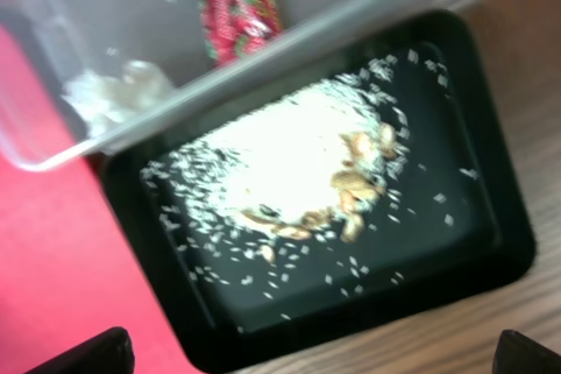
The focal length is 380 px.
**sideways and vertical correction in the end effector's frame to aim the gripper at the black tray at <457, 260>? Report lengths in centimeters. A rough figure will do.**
right: 11 centimeters and down: 9 centimeters

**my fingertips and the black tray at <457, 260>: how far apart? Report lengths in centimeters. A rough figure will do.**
23 centimeters

